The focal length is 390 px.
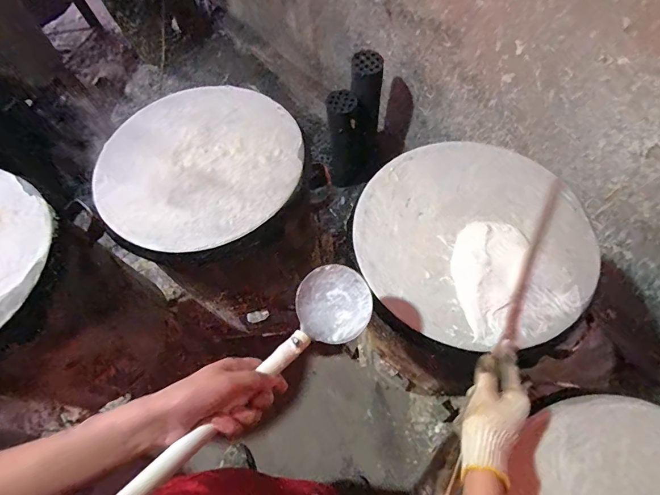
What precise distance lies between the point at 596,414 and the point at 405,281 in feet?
0.965

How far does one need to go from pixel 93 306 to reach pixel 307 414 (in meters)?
0.732

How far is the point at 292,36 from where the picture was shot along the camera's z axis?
5.365 feet

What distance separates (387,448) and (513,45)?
1.168 m

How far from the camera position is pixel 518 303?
55.6cm

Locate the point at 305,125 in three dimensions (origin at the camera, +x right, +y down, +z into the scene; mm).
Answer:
(-106, -535, 1728)

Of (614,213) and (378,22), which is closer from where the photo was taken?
(614,213)

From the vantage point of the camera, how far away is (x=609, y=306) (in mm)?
1210

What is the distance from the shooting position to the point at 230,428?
14.80 inches

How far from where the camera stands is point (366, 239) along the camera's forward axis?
2.069 feet

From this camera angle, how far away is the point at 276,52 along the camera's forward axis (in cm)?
171.2

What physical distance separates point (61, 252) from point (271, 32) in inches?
55.87

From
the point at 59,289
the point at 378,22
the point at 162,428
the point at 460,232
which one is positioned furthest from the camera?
the point at 378,22

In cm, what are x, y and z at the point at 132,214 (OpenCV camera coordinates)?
(-32.4, -5.3, 64.4)

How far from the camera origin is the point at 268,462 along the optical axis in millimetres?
1179

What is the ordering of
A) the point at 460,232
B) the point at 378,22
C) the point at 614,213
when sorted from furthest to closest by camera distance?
1. the point at 378,22
2. the point at 614,213
3. the point at 460,232

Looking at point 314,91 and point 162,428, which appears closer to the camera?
point 162,428

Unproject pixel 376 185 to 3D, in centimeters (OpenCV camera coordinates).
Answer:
(8.1, -10.7, 68.1)

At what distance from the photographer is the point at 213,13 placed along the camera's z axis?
1.810 m

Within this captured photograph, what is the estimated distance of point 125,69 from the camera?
1.847 meters

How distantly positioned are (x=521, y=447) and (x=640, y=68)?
2.619ft

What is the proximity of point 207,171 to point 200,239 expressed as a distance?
0.426 ft
